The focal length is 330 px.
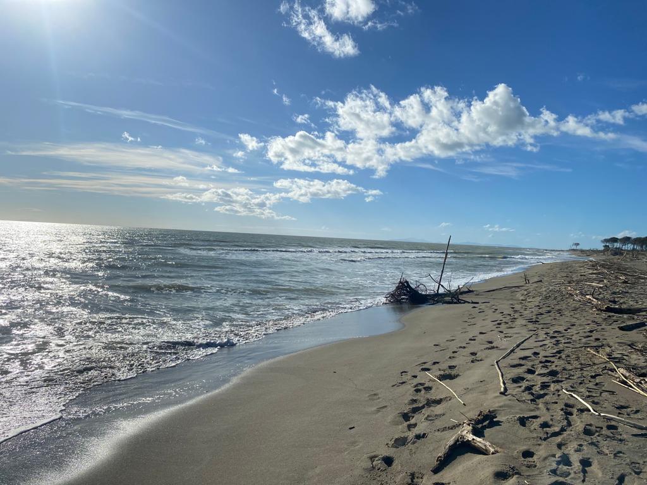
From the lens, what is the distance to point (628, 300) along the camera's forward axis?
10391 mm

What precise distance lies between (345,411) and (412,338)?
4871 millimetres

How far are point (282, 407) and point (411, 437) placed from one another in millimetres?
2142

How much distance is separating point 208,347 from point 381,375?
14.8 feet

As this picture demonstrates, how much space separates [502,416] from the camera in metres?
3.67

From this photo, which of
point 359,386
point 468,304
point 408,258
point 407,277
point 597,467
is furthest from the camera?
point 408,258

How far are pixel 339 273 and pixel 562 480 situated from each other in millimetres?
23648

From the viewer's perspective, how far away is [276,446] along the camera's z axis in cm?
393

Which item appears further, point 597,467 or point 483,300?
point 483,300

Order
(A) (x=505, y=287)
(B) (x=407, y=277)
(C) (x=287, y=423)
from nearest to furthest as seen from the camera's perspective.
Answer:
(C) (x=287, y=423) < (A) (x=505, y=287) < (B) (x=407, y=277)

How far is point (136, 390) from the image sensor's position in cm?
572

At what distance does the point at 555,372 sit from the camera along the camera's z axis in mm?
4883

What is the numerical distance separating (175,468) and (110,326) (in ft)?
24.1

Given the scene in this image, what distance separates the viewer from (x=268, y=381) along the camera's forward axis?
6168 millimetres

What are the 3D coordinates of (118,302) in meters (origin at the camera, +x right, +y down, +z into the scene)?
(-8.04, 2.34, 12.87)

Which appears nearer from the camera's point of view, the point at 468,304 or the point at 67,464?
the point at 67,464

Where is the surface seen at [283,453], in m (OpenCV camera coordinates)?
(-0.46, 2.41, 3.75)

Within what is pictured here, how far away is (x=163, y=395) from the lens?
5551mm

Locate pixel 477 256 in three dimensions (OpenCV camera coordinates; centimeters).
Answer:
(3064, 283, 6531)

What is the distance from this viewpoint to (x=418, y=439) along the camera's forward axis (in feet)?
11.9

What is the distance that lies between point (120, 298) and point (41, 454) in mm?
11052

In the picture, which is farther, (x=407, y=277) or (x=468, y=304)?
(x=407, y=277)

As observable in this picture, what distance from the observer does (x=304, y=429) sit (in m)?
4.26
